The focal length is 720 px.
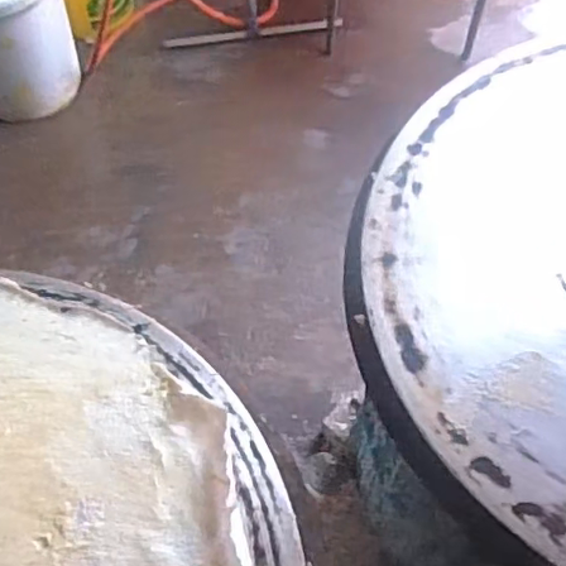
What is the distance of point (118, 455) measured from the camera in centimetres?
57.8

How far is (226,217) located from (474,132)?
37.22 inches

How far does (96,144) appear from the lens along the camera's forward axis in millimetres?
1795

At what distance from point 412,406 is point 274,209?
1.095m

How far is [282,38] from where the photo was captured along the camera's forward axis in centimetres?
199.3

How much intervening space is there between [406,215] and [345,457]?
22.91 inches

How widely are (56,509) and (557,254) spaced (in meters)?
0.489

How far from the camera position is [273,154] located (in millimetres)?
1774

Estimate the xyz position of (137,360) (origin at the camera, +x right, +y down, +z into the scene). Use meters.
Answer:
(-0.130, 0.070, 0.628)

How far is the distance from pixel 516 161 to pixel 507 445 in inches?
11.87

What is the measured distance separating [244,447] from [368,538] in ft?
1.984

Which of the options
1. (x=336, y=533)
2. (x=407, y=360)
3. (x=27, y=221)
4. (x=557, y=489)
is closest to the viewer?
(x=557, y=489)

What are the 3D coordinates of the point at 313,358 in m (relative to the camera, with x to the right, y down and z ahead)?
(0.060, 0.153, 1.429)

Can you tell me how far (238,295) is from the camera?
1538 mm

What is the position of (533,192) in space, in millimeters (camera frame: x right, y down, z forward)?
(240, -84, 716)

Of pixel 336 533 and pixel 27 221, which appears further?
pixel 27 221

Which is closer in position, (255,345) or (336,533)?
(336,533)

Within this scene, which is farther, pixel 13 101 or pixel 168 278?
pixel 13 101

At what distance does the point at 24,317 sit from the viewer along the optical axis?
0.648 m

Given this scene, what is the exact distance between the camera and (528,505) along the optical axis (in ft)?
1.817

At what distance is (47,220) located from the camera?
164.2cm

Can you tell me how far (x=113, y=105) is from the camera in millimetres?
1883

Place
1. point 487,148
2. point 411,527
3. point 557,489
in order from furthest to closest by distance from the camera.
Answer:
point 411,527 > point 487,148 > point 557,489
